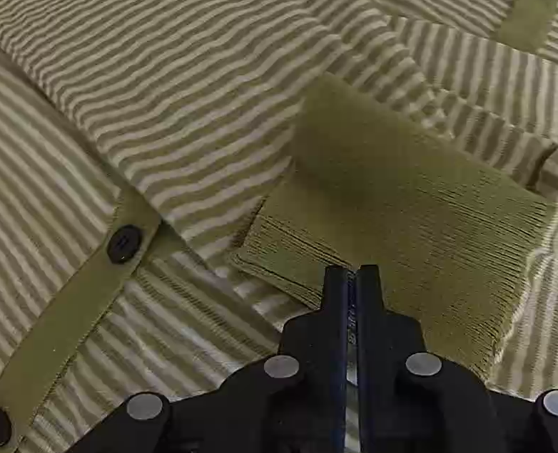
camera range to pixel (100, 221) - 15.1 centimeters
camera range to pixel (296, 285) - 13.2 centimeters
camera range to pixel (187, 210) - 14.8 centimeters
camera range to pixel (54, 262) - 14.7 centimeters
camera range to pixel (485, 125) - 14.2 centimeters
camera range to pixel (100, 308) - 13.8 centimeters
